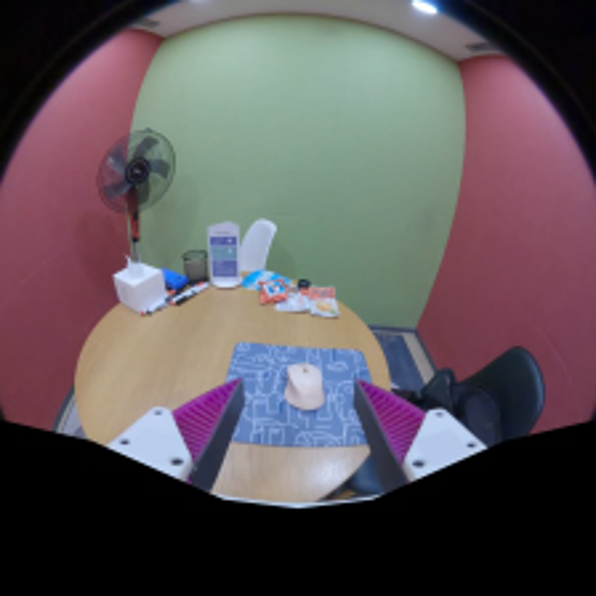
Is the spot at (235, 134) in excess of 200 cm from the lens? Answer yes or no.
no
